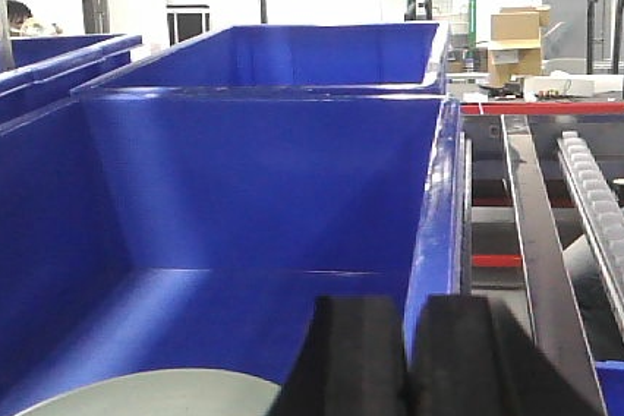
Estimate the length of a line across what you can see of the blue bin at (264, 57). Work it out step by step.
True size ≈ 33.4 cm
Edge pixels: (151, 57), (446, 57)
Size in the image = 446 - 151 = 295 px
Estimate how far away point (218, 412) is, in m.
0.465
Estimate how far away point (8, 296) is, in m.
0.530
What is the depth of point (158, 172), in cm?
65.7
